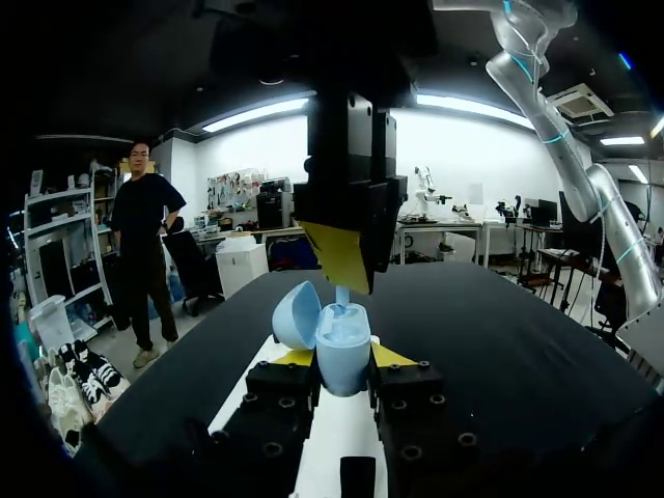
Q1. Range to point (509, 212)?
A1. 90.1 inches

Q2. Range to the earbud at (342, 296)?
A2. 4.3 inches

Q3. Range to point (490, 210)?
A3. 104.9 inches

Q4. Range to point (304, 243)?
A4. 110.8 inches

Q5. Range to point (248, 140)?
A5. 112.2 inches

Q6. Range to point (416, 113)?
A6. 100.7 inches

